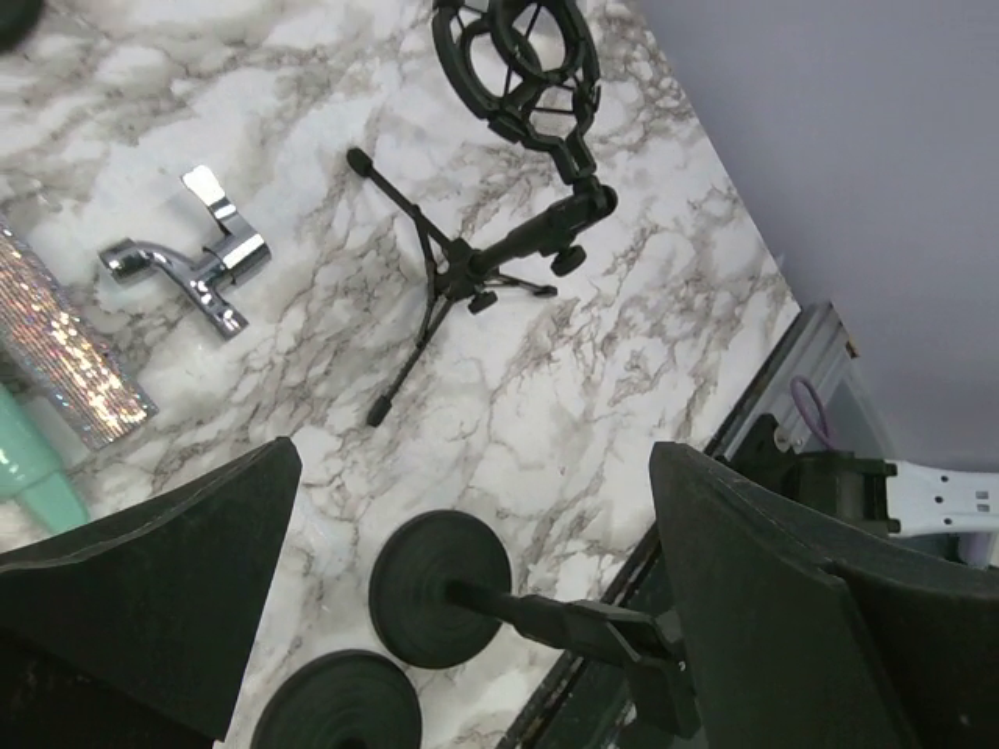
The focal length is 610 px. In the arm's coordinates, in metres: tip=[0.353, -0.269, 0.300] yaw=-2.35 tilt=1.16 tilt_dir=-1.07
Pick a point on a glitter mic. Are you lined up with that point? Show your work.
Glitter mic: at (56, 350)
Going straight down, the gripper lands at: (244, 486)
Offset right in the image: about -0.101 m
Offset up in the image: about 0.066 m
Image right, in the arm's axes = (cos(yaw), sin(yaw)) = (cos(-2.35), sin(-2.35)) = (-0.703, -0.711)
Image up, in the arm's axes = (-sin(yaw), cos(yaw)) = (0.711, -0.703)
Move = offset right * image right + offset up * image up = -0.101 * (-0.703, -0.711) + 0.066 * (0.711, -0.703) = (0.118, 0.025) m
New position = tip + move = (0.353, -0.269) + (0.118, 0.025) = (0.471, -0.244) m
Length of the move = sqrt(0.118^2 + 0.025^2) = 0.121 m
Lined up (within 0.02 m)? 0.121 >= 0.02, so no
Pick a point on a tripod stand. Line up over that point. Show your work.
Tripod stand: at (470, 272)
Going straight down, the gripper lands at: (244, 486)
Offset right in the image: about 0.118 m
Offset up in the image: about 0.141 m
Image right, in the arm's axes = (cos(yaw), sin(yaw)) = (cos(-2.35), sin(-2.35)) = (-0.703, -0.711)
Image up, in the arm's axes = (-sin(yaw), cos(yaw)) = (0.711, -0.703)
Move = offset right * image right + offset up * image up = 0.118 * (-0.703, -0.711) + 0.141 * (0.711, -0.703) = (0.017, -0.183) m
New position = tip + move = (0.353, -0.269) + (0.017, -0.183) = (0.370, -0.452) m
Length of the move = sqrt(0.017^2 + (-0.183)^2) = 0.184 m
Lined up to begin with (within 0.02 m)? 0.184 >= 0.02, so no
